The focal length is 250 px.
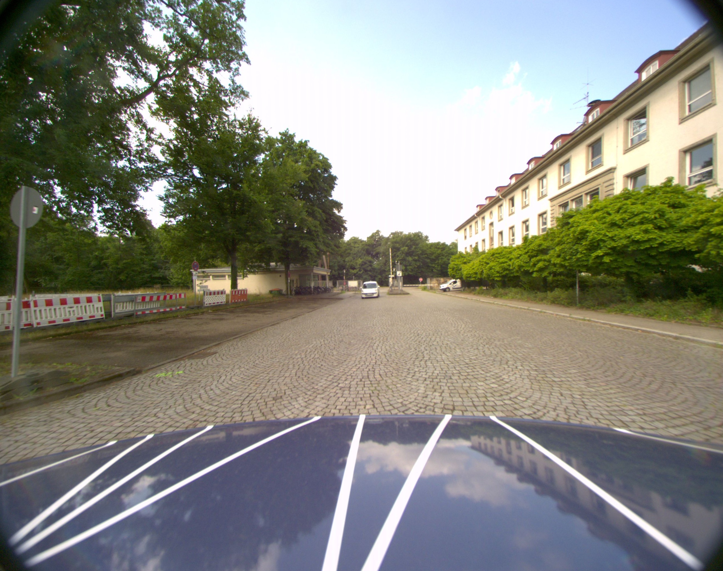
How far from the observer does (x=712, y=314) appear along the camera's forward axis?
8.21 meters

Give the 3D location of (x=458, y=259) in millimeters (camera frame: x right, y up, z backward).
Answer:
(12337, 3739, -32730)

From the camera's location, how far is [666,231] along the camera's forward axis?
8.91 metres

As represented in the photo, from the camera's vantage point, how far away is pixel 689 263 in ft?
29.0

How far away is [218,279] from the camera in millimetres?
35446

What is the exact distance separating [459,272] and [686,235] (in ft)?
75.4

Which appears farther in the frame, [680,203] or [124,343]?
[680,203]

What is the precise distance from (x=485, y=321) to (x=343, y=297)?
22771 mm

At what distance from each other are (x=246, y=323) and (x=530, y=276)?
696 inches

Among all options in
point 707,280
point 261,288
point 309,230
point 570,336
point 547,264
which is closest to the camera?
point 570,336

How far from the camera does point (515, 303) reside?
1699 centimetres

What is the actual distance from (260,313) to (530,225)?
87.7 ft

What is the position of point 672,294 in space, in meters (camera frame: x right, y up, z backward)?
(14.28, -0.27, -11.71)

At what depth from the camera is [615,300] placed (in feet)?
38.9

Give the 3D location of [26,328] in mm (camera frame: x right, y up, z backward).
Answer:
(-10957, -1307, -8274)

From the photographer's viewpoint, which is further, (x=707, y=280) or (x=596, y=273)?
(x=596, y=273)

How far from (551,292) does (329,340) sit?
16153mm

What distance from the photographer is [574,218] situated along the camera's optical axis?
11.7 metres

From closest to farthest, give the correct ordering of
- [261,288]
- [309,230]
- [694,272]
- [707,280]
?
[707,280] < [694,272] < [309,230] < [261,288]

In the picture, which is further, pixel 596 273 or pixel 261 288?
pixel 261 288

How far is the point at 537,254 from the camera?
1570cm

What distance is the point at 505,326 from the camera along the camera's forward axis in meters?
9.23

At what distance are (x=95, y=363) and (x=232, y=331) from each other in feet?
12.9
